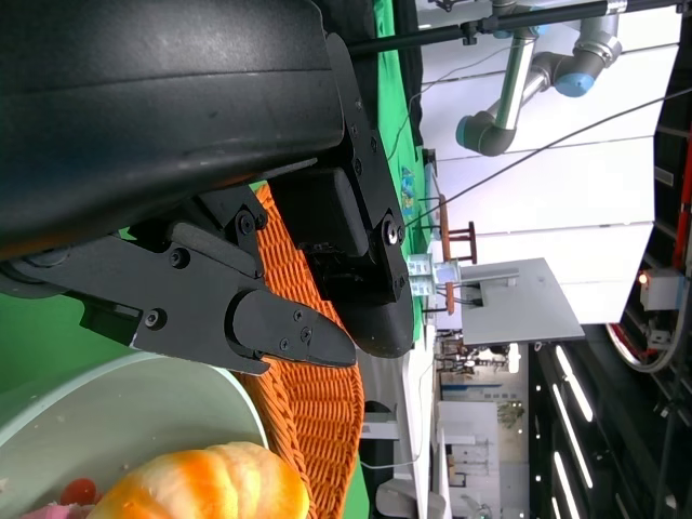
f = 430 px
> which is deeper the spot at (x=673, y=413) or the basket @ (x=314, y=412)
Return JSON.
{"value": "spot at (x=673, y=413)"}
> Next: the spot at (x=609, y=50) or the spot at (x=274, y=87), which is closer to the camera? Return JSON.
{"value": "spot at (x=274, y=87)"}
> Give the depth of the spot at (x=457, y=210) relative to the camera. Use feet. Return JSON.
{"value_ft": 6.7}
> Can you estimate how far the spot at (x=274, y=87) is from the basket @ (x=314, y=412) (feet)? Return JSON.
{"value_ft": 1.4}
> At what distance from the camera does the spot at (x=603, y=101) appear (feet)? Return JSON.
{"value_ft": 5.6}
